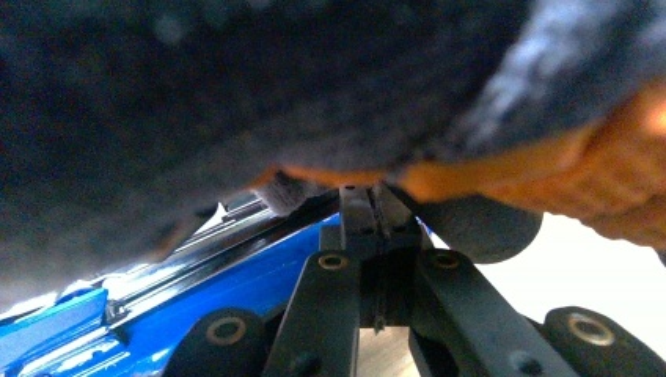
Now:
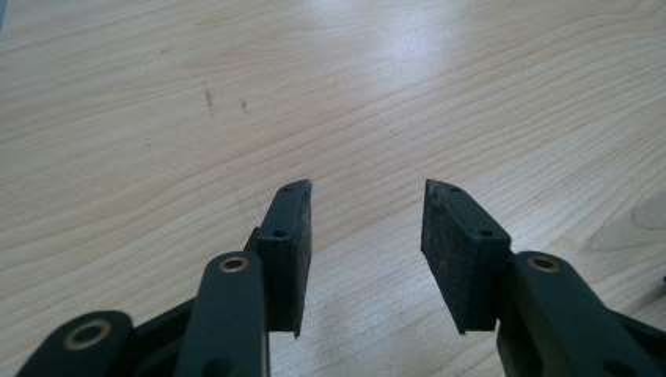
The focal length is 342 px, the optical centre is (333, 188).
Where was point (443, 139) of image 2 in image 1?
out of view
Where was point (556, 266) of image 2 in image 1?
on the gripper
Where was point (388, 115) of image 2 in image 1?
out of view
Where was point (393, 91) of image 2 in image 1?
out of view
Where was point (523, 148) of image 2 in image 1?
out of view
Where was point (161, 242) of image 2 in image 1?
out of view
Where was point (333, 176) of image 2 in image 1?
out of view
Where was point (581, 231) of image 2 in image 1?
out of view
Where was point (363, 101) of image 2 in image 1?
out of view
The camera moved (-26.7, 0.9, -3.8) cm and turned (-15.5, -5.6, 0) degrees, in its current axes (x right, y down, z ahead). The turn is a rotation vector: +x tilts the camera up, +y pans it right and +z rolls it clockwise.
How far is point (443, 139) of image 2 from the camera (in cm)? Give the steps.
In image 1: out of view, so can't triangulate
Estimated depth ≈ 19.4 cm
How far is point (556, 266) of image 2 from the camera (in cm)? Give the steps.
In image 1: it moves with the camera, so can't triangulate
Estimated depth ≈ 6.8 cm
